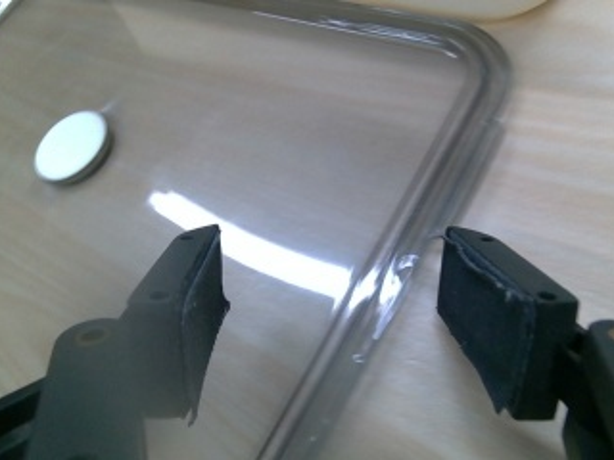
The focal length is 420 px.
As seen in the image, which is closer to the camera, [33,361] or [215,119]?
[33,361]

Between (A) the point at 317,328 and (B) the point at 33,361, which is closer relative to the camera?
(A) the point at 317,328

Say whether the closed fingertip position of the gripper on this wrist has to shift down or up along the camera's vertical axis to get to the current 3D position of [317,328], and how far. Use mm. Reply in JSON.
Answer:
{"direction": "down", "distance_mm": 22}

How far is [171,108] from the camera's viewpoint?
0.581 ft

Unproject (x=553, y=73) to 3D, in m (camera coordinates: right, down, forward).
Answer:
(0.079, -0.050, 0.136)

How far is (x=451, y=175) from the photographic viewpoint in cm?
13.0

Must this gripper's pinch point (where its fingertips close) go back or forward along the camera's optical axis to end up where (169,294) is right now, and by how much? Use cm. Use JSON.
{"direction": "back", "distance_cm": 4.4}

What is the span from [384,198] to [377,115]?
0.033 m

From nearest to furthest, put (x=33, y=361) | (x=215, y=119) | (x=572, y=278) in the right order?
(x=572, y=278), (x=33, y=361), (x=215, y=119)

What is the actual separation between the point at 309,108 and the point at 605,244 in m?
0.102

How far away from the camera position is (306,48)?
0.171 m

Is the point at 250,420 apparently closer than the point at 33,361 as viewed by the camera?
Yes

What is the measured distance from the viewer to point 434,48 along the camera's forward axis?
15.3 cm

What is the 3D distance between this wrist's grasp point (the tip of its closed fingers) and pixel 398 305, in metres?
0.025

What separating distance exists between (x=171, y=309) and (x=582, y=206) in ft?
0.364

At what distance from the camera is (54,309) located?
148 millimetres

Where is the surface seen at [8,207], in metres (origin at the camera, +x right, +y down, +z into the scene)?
(-0.131, -0.010, 0.179)

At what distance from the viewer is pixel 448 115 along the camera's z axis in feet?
0.458

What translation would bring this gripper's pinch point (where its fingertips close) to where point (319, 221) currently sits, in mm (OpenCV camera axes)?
(-2, -9, 23)

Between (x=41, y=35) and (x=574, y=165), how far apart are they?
0.273 metres

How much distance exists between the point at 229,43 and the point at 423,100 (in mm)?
93

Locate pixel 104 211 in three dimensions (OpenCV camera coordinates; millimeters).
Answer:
(-80, -7, 162)

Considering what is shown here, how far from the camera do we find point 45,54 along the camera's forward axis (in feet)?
0.734

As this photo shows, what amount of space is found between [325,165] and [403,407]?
0.079 m

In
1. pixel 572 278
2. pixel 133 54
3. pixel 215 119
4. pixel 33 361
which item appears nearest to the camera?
pixel 572 278

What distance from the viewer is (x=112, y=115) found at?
186 millimetres

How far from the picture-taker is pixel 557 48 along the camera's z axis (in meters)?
0.139
